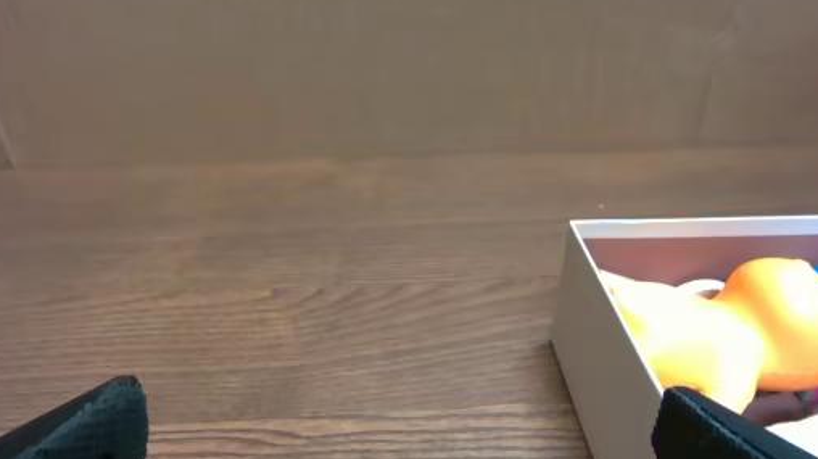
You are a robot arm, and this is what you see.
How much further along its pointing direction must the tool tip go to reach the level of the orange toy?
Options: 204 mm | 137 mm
137 mm
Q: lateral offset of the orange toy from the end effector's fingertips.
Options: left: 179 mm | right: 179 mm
right: 179 mm
